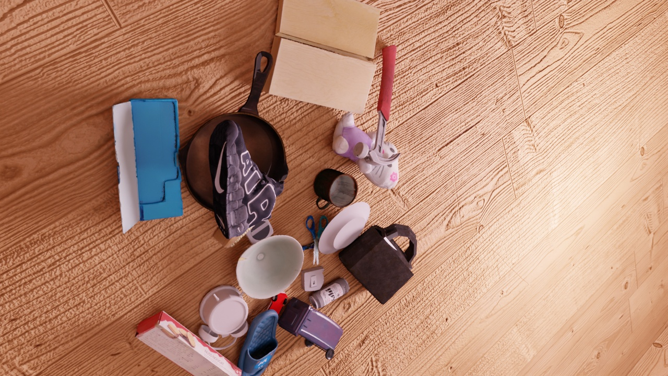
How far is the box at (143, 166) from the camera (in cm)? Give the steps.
Endpoints: (143, 98), (149, 220)
Real span ~ 23.8 cm
Apparent span = sqrt((149 - 143)**2 + (220 - 98)**2) = 122 px
Focal length ~ 480 px
Depth = focal length * real span / apparent span = 480 * 23.8 / 122 = 93.6 cm
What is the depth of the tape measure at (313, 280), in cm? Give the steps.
Endpoints: (312, 267), (312, 291)
Real span ~ 6.4 cm
Apparent span = 291 - 267 = 24 px
Depth = focal length * real span / apparent span = 480 * 6.4 / 24 = 128.0 cm
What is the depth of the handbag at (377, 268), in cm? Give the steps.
Endpoints: (411, 229), (358, 281)
Real span ~ 20.4 cm
Apparent span = sqrt((411 - 358)**2 + (281 - 229)**2) = 74 px
Depth = focal length * real span / apparent span = 480 * 20.4 / 74 = 132.3 cm
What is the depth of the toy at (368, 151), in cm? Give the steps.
Endpoints: (335, 126), (398, 179)
Real span ~ 20.6 cm
Apparent span = sqrt((398 - 335)**2 + (179 - 126)**2) = 82 px
Depth = focal length * real span / apparent span = 480 * 20.6 / 82 = 120.6 cm
